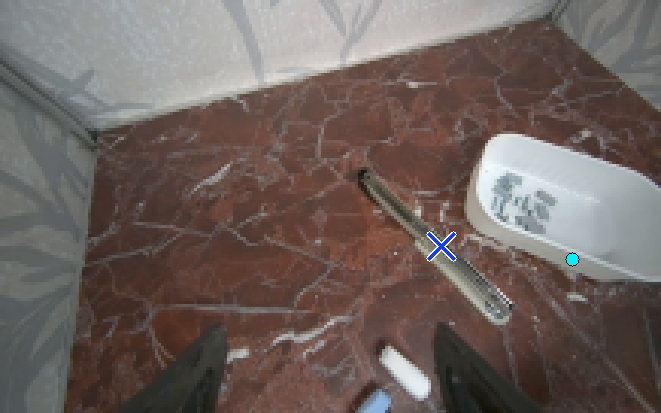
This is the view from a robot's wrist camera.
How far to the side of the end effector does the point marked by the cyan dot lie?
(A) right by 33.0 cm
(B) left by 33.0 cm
A
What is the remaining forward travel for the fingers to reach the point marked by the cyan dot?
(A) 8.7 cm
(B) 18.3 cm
B
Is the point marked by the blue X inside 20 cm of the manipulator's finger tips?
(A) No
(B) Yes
A
